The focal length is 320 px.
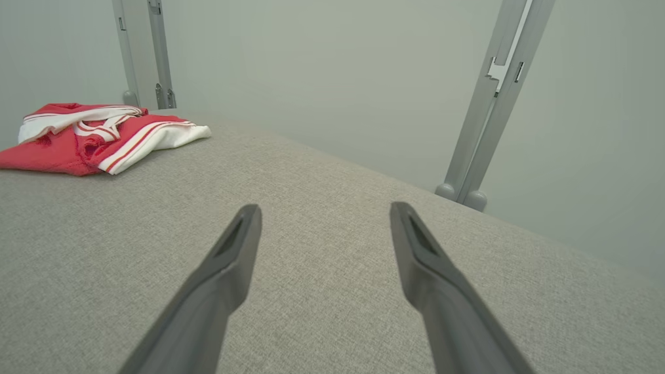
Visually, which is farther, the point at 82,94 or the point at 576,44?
the point at 82,94

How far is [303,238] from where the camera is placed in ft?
0.976

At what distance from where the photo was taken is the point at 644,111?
0.512m

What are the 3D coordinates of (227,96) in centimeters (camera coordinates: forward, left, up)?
(98.8, 32.2, 28.1)

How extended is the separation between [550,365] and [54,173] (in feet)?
1.663

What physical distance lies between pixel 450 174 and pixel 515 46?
268 millimetres

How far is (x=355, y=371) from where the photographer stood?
200 millimetres

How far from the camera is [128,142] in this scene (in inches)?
15.02

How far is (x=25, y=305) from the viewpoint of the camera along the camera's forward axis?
0.216 m

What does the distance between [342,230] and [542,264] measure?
196 mm

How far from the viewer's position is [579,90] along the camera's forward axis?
0.548m

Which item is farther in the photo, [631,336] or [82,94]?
[82,94]

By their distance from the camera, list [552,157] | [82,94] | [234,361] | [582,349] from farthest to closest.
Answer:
[82,94] > [552,157] > [582,349] > [234,361]

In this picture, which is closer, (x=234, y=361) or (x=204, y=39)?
(x=234, y=361)

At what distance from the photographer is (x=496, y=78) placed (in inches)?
23.71

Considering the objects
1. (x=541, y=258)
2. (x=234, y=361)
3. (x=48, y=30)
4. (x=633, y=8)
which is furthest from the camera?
(x=48, y=30)

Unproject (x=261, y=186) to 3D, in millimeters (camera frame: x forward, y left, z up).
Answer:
(369, 81, 1)

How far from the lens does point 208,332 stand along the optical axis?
0.068m

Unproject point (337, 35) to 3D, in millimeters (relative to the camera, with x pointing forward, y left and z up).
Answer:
(727, -12, 340)

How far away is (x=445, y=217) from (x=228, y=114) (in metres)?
0.838

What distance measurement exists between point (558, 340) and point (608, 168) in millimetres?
470

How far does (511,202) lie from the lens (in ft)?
2.219

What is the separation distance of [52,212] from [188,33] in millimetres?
868
